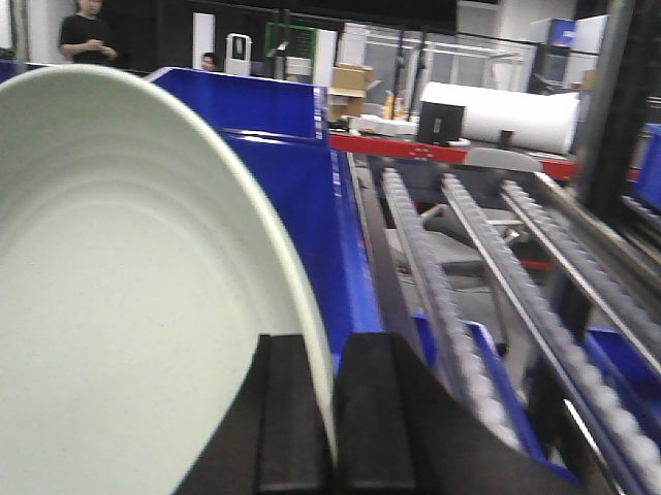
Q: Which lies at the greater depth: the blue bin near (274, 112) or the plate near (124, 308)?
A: That would be the blue bin.
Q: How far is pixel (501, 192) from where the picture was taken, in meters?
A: Roughly 1.253 m from the viewpoint.
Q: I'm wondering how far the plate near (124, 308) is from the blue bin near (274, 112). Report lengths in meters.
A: About 1.012 m apart.
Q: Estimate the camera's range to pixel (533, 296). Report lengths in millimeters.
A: I'd say 775 mm.
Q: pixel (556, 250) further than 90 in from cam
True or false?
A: False
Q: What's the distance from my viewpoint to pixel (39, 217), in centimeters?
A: It's 19.7 cm away.
